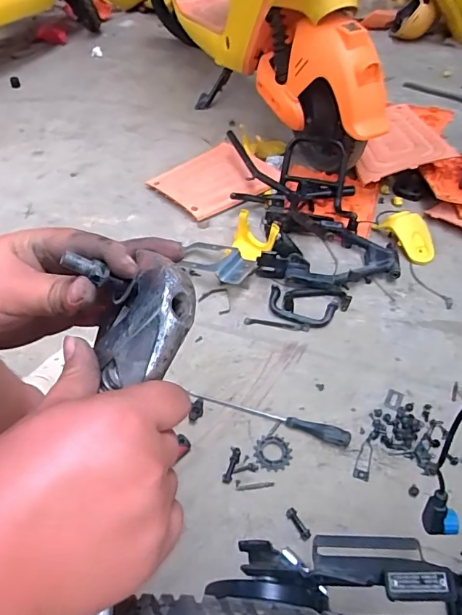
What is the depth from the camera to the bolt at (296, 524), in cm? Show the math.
Edges: (287, 509), (309, 539)
Real size across the line of sight: about 5.7 cm
Size in pixels = sqrt((309 - 287)^2 + (539 - 509)^2) = 37 px
Focal length: about 450 px
Distance from the camera = focal length * real size / size in pixels = 450 * 5.7 / 37 = 69.3 cm
